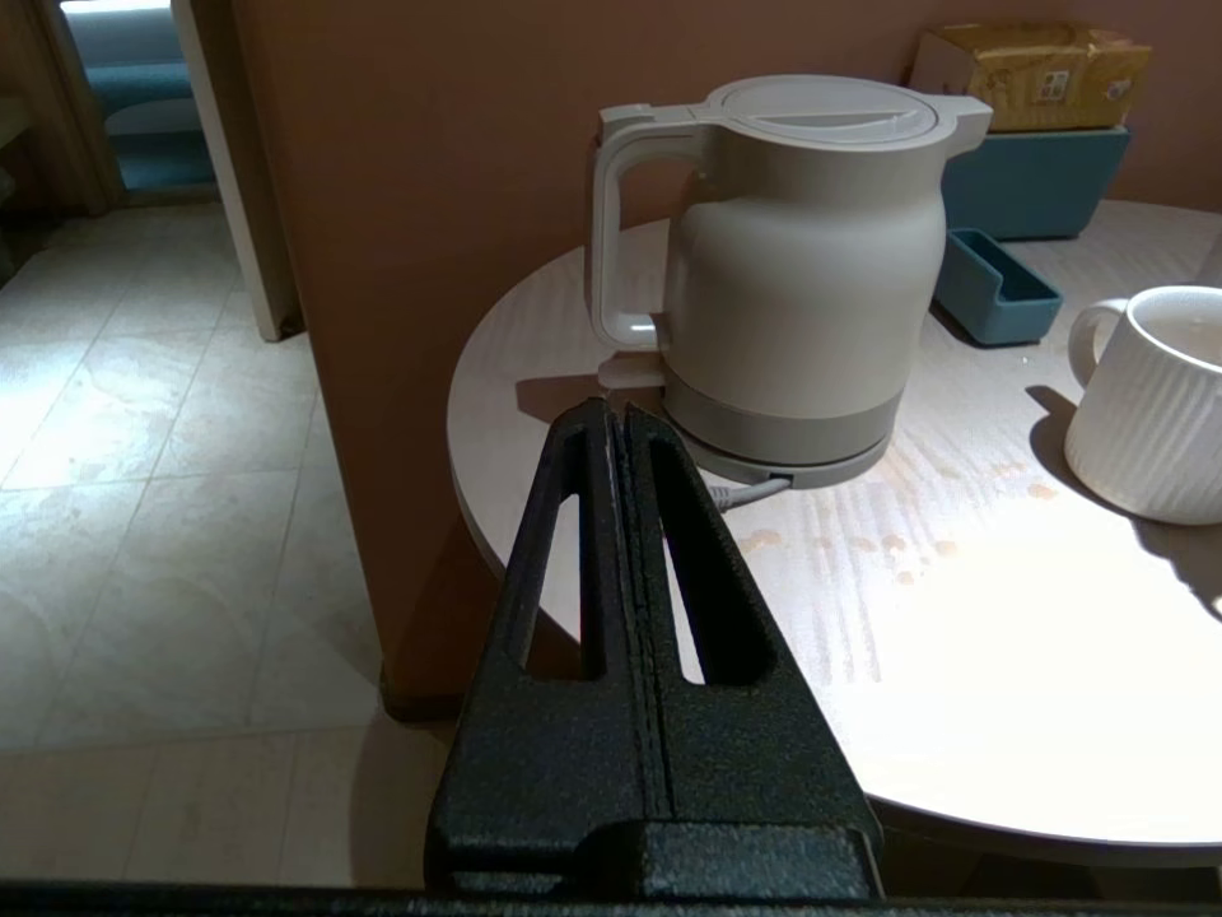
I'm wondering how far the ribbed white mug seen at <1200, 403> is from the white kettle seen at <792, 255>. about 21.1 cm
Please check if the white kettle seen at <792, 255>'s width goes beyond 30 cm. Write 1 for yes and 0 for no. 0
